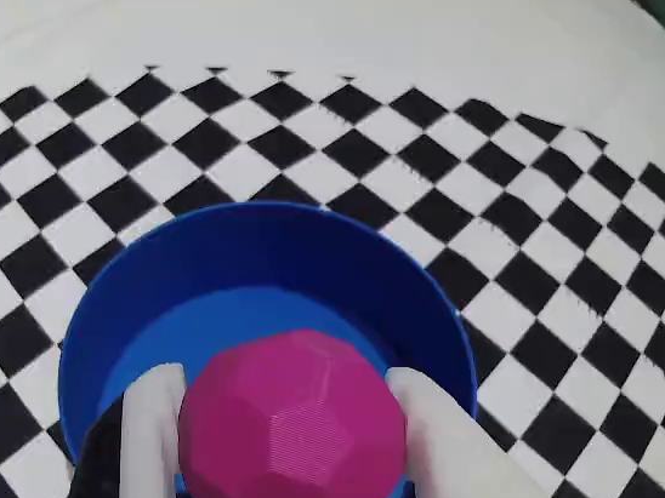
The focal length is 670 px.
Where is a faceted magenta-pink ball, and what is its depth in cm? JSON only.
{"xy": [294, 425], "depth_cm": 9.1}
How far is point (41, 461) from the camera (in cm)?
17.0
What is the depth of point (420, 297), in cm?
17.8
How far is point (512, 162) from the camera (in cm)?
25.7
